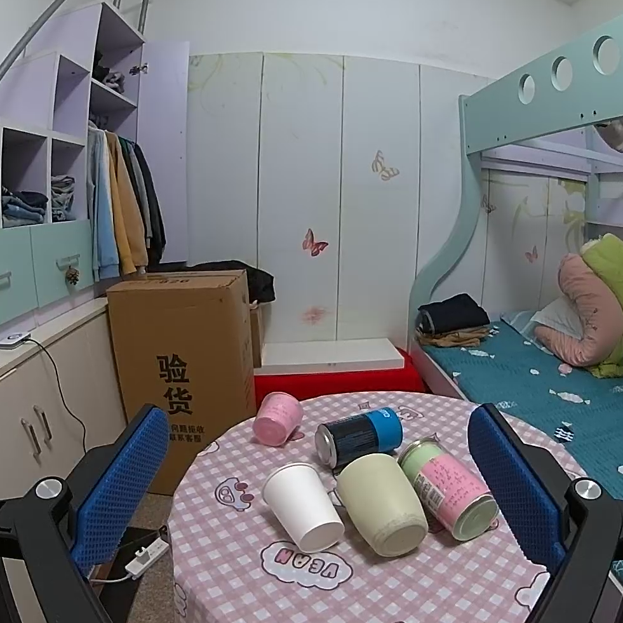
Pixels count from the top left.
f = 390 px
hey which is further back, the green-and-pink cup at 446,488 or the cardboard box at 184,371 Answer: The cardboard box
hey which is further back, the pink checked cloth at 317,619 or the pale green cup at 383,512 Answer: The pale green cup
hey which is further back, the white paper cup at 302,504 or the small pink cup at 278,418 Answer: The small pink cup
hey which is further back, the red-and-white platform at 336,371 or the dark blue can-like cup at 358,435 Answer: The red-and-white platform
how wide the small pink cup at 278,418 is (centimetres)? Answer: Approx. 6.6 centimetres
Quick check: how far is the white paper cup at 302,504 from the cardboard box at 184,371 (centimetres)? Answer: Approx. 95.5 centimetres
